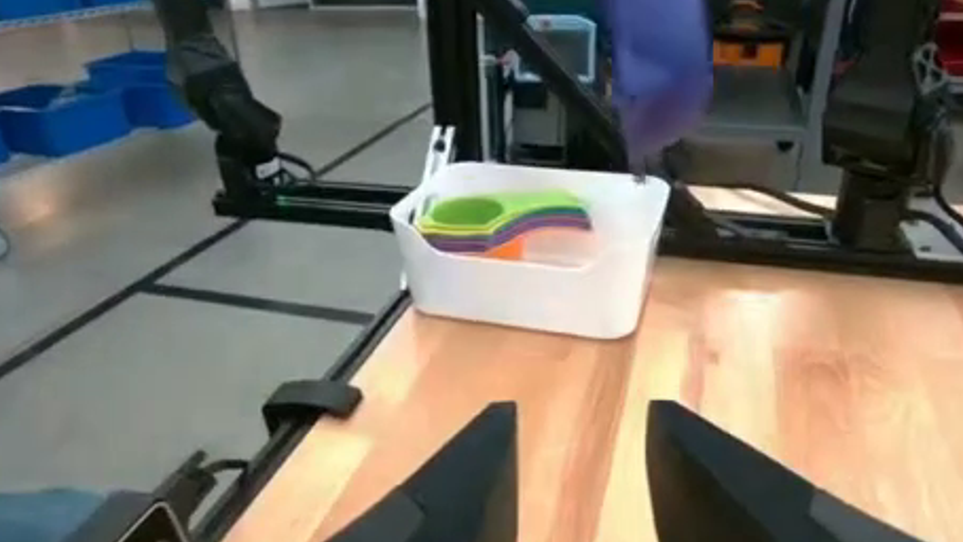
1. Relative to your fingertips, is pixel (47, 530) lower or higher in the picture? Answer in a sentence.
Pixel (47, 530) is lower in the picture.
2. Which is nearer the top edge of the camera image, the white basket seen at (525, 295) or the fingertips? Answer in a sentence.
The white basket seen at (525, 295) is closer to the top edge than the fingertips.
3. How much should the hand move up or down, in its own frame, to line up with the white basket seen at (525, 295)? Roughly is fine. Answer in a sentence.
The up/down offset of the white basket seen at (525, 295) from the tool axis, in the gripper's frame, is 11 centimetres down.
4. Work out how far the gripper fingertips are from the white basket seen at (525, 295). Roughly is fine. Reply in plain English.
Straight-line range from the fingertips to the white basket: 39 centimetres.
